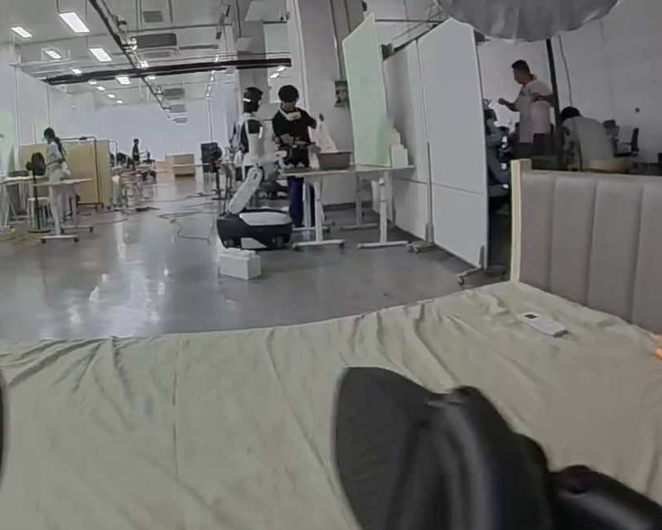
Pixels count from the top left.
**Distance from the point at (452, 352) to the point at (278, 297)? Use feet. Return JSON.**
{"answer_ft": 6.7}

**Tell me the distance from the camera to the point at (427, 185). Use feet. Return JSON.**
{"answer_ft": 13.1}

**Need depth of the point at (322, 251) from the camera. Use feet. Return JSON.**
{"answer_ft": 14.2}

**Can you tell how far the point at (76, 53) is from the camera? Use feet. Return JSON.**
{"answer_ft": 21.7}

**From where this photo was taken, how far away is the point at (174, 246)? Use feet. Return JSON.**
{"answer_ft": 15.4}

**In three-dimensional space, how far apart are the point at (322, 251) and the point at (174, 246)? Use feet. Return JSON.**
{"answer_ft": 5.2}

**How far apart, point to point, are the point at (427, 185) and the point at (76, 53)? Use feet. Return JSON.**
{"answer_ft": 21.7}

